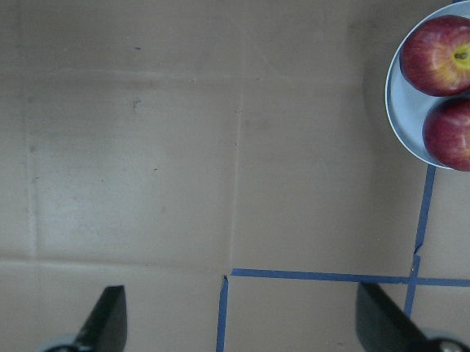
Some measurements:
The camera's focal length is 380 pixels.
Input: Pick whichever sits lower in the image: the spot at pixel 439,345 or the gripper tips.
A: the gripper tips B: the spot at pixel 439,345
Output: B
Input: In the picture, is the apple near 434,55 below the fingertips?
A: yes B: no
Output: B
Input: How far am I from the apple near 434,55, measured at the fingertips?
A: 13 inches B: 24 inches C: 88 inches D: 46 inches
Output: A
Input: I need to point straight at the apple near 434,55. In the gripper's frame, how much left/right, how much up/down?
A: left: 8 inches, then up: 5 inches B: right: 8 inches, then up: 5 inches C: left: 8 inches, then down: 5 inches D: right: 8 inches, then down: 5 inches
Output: B
